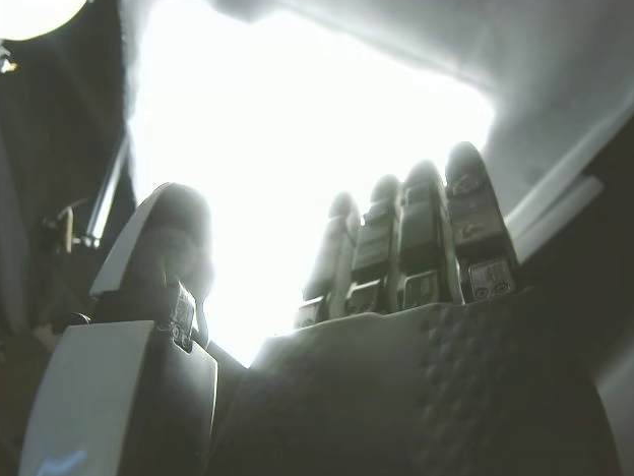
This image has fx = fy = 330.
how far between the surface at <35, 299> and the surface at <620, 212>
Round it.
Answer: The distance separating the surface at <35, 299> and the surface at <620, 212> is roughly 102 centimetres.
How far apart, point to point, are the surface at <595, 139> and the surface at <323, 23>? Round it.
Answer: Going straight from the surface at <595, 139> to the surface at <323, 23> covers 29 centimetres.
What depth does the camera see the surface at <595, 139> at? Round it.
Answer: The distance from the camera to the surface at <595, 139> comes out to 29 centimetres.
From the camera's point of view, which is nearer: the surface at <35, 299> or the surface at <527, 86>?
Answer: Weighing the surface at <35, 299> against the surface at <527, 86> for camera distance, the nearer is the surface at <527, 86>.
Quick one: depth of the surface at <493, 123>? Round it.
Answer: The distance between the lens and the surface at <493, 123> is 33 centimetres.
